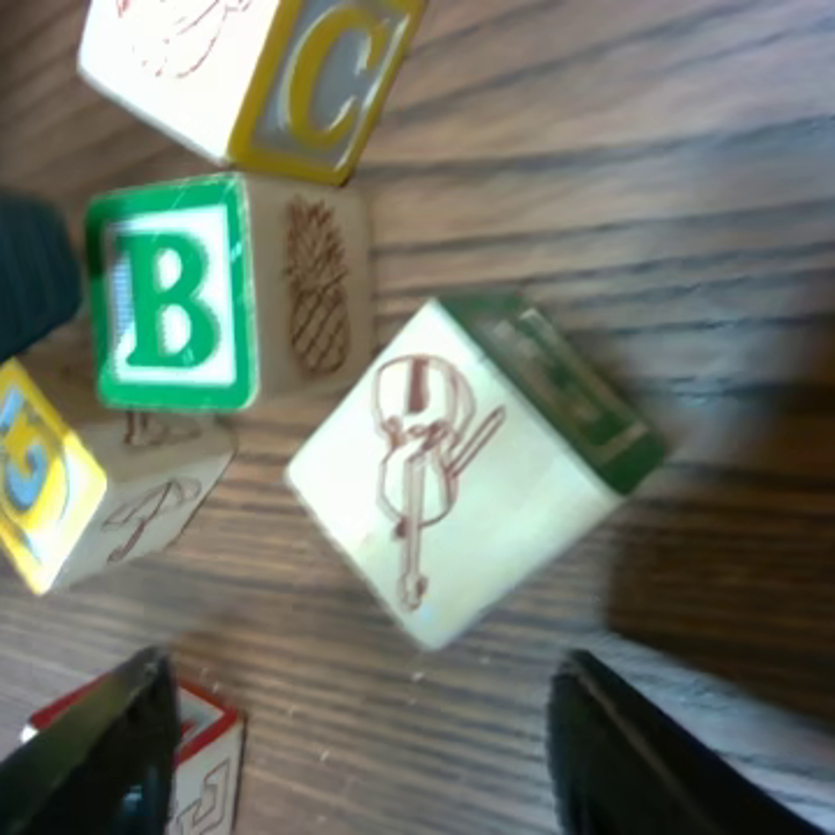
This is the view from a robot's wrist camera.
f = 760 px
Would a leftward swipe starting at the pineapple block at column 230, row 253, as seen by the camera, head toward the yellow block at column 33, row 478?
Yes
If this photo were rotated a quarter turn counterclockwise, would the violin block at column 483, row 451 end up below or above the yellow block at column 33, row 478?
Above
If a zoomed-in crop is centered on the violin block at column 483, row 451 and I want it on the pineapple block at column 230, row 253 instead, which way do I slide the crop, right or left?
Left
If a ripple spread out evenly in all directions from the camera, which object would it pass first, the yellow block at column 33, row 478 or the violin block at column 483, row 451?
The violin block
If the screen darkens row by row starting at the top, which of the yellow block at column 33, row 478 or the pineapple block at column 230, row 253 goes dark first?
The pineapple block
